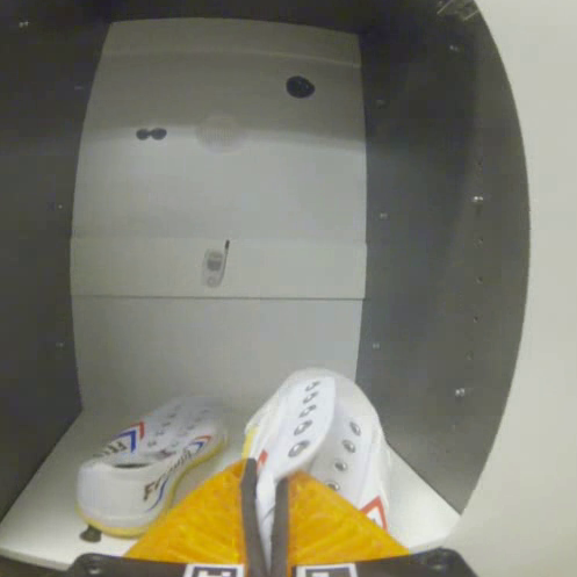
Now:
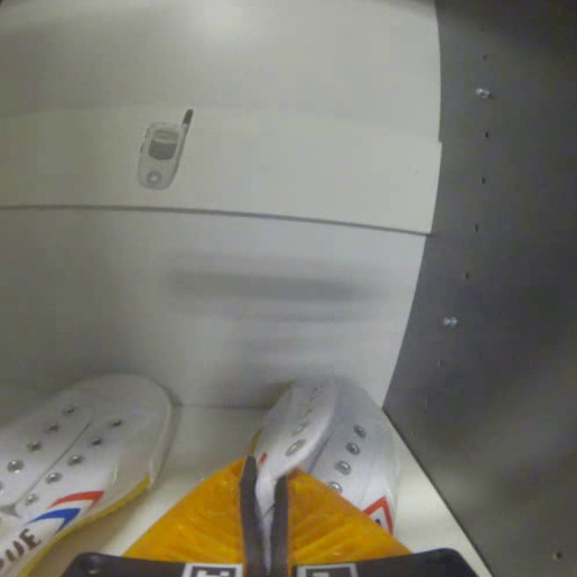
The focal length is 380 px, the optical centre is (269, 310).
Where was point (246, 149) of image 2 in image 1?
[260, 262]
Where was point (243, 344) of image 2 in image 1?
[267, 369]
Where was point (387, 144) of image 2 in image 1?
[335, 250]
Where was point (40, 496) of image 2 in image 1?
[179, 442]
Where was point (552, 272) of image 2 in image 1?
[413, 312]
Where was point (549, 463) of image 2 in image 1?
[428, 398]
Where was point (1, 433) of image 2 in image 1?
[145, 419]
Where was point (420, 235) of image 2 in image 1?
[359, 300]
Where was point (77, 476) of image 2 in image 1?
[196, 432]
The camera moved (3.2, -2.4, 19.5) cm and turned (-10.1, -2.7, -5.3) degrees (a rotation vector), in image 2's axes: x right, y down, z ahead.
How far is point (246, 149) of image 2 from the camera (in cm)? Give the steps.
Match in image 1: (260, 262)
Lens distortion: too large to triangulate
Depth ≈ 20.8 cm
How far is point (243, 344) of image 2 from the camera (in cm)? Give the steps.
Match in image 1: (267, 369)
Lens distortion: too large to triangulate
Depth ≈ 25.2 cm
